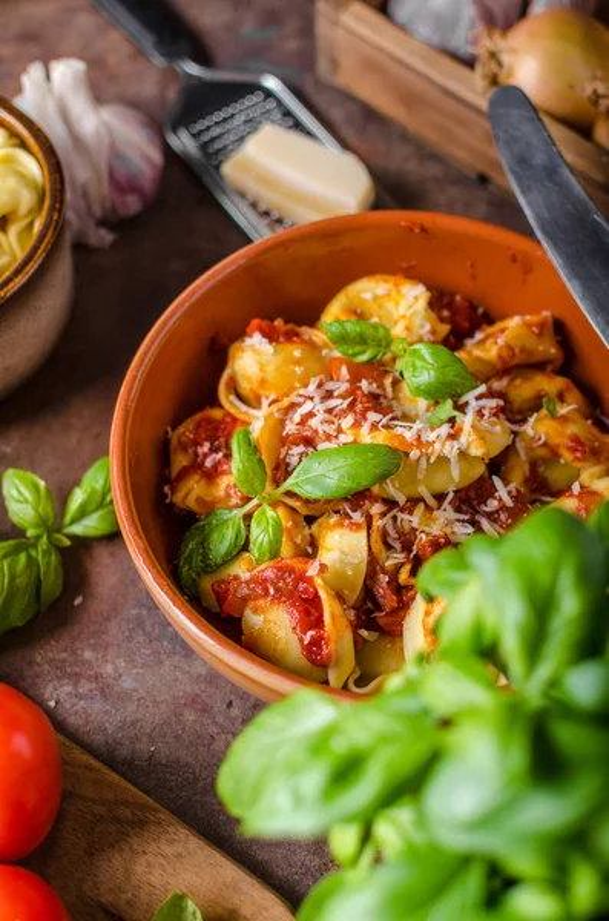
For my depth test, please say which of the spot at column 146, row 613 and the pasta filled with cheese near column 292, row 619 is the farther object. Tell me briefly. It would be the spot at column 146, row 613.
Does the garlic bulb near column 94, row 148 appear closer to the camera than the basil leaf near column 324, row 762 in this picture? no
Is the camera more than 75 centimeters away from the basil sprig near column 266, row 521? no
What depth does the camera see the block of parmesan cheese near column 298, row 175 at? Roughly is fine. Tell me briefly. I'd estimate 65 centimeters.
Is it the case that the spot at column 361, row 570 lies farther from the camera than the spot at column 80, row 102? no
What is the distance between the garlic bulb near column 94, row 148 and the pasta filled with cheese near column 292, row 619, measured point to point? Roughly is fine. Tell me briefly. It's about 26 centimeters.
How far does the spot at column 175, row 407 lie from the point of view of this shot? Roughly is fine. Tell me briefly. Around 56 centimeters.
